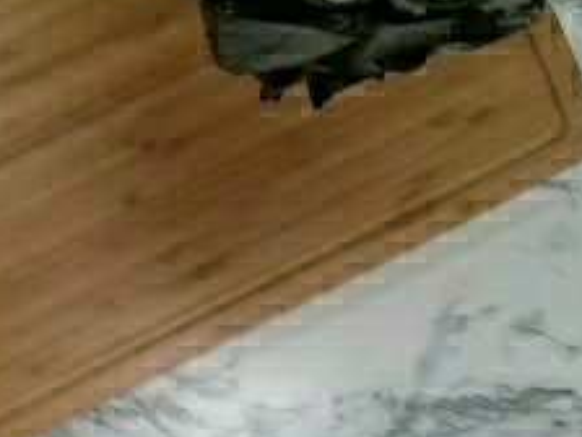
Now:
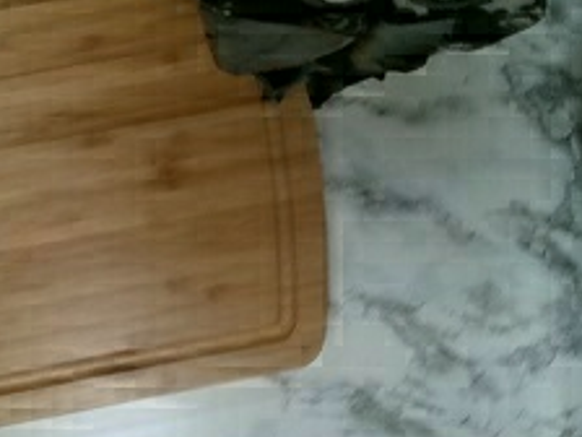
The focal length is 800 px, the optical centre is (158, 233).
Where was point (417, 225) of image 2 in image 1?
out of view
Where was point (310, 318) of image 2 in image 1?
[577, 112]
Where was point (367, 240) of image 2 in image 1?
out of view
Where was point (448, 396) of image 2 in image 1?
out of view
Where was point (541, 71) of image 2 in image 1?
out of view
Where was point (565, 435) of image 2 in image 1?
out of view
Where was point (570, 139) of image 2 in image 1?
out of view
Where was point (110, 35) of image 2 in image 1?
out of view
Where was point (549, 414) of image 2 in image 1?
out of view
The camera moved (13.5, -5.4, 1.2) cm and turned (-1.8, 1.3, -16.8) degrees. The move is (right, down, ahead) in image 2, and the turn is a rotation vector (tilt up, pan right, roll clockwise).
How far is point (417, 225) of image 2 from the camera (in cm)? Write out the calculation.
Same point in image 1: out of view, so can't triangulate
Depth by eye ≈ 42.0 cm
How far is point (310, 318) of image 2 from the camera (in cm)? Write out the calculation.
Same point in image 1: (577, 112)
Lens distortion: small
Without the rotation = (577, 112) rotated by (1.8, -1.3, 16.8) degrees = (576, 211)
Shift in x = 576 − 310 = 266 px
Pixels from centre = 576 − 158 = 418 px
Depth = (focal length × move right − pixels from centre × move ahead) ÷ shift = (800 × 13.5 − 418 × 1.2) ÷ 266 = (10800 − 501.6) ÷ 266 = 10298.4 ÷ 266 = 38.7 cm
